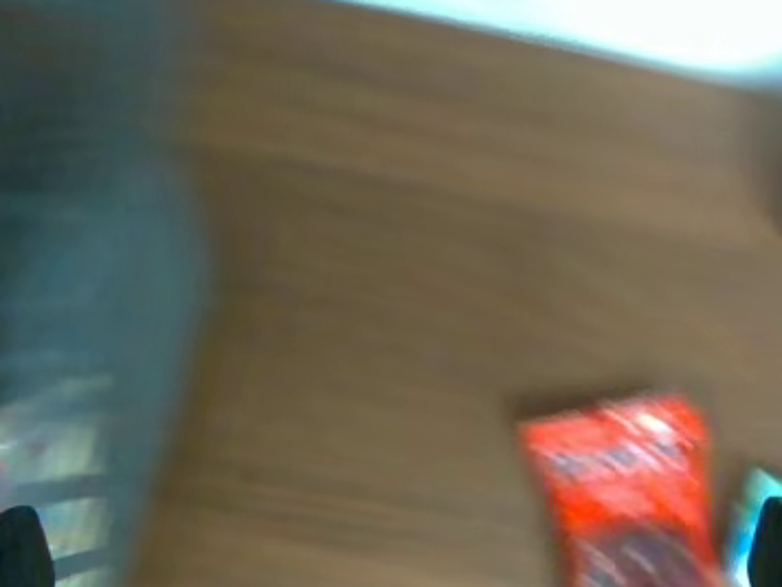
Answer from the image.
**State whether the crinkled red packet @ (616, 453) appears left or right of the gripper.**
right

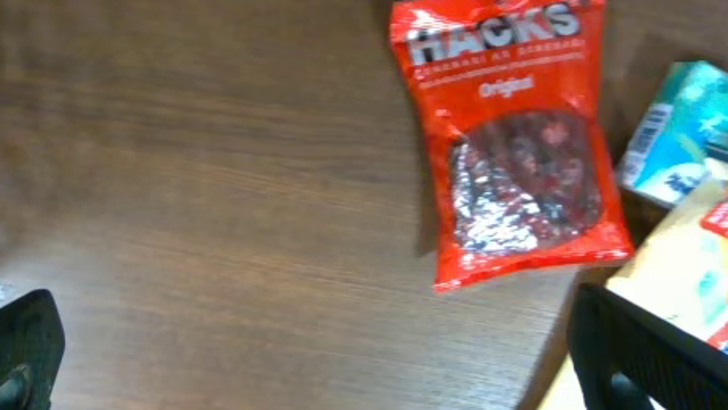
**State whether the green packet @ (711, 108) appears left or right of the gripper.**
right

